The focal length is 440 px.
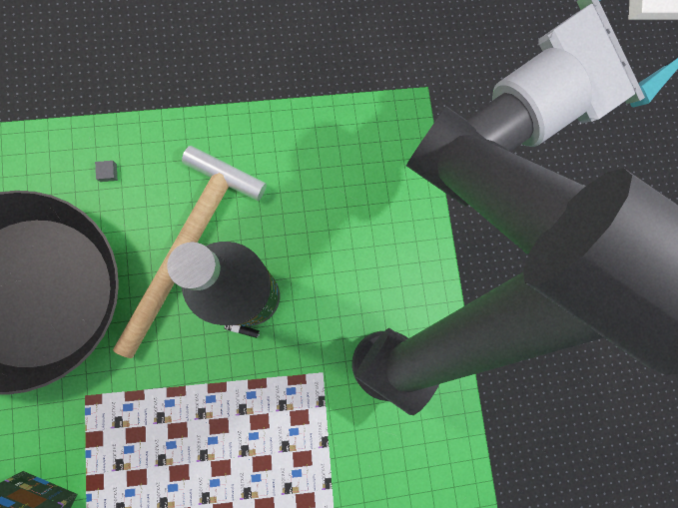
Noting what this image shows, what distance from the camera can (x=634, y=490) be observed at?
140.2 centimetres

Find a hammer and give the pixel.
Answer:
(188, 233)

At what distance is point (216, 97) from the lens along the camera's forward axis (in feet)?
4.995

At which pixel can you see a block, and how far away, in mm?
(106,171), 583 mm

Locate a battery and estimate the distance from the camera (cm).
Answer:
(243, 330), 56.3 cm

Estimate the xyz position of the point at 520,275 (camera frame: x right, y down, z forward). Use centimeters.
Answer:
(10.8, 1.3, 26.0)

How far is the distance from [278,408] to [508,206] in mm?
408

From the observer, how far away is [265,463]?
0.548 meters

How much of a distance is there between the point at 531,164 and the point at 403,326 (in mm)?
336

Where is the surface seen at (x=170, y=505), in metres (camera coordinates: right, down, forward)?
(-0.206, 0.308, 0.533)

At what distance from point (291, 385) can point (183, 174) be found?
0.317 metres

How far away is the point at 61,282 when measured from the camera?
1.849 feet

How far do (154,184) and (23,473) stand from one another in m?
0.385

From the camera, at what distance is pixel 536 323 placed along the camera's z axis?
237 millimetres

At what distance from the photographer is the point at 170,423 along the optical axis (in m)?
0.548

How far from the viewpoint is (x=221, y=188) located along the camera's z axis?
57.9 centimetres

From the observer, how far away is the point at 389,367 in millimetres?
440
